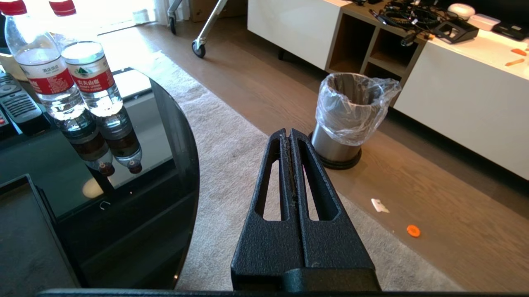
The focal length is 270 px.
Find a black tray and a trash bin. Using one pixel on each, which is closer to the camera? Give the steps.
Black tray: pixel (24, 239), depth ≈ 35.6 cm
Trash bin: pixel (347, 115), depth ≈ 86.6 cm
Comparison: 35.6 < 86.6
Answer: black tray
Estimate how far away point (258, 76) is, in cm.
151.7
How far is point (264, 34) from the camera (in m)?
1.580
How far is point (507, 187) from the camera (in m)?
1.057
